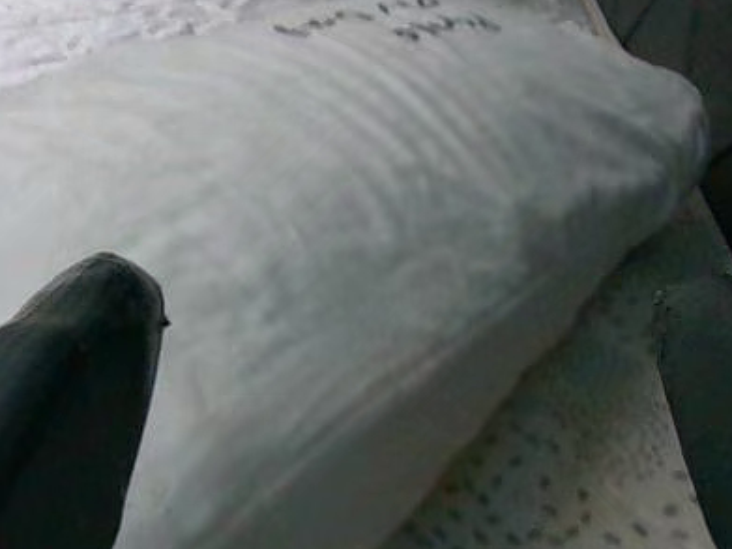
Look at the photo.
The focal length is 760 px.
Determine whether the white pillow at [257, 203] is located at a distance greater than 5 inches from the camera. Answer yes or no. Yes
Determine whether the point at [83, 10] is located at a distance greater than 50 inches from the camera. Answer yes or no. No
Determine whether the point at [326, 525] is located at a distance greater than 5 inches from the camera. Answer yes or no. Yes
